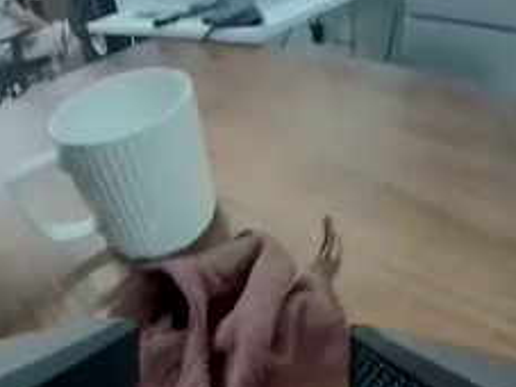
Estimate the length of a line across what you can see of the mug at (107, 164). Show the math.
Real span ≈ 12.6 cm
Endpoints: (90, 85), (129, 261)
Span in the image = sqrt((129 - 90)^2 + (261 - 85)^2) = 180 px
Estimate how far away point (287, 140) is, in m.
0.32
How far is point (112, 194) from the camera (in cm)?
19.6
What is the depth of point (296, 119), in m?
0.34
